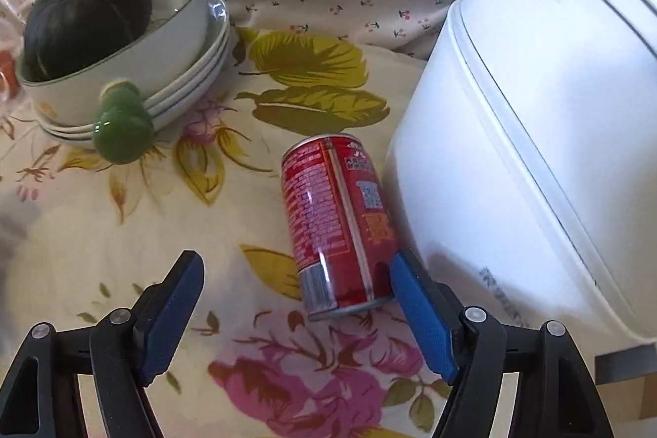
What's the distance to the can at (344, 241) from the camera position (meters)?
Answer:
Around 0.121 m.
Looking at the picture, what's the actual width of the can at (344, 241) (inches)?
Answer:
I'd say 1.8 in.
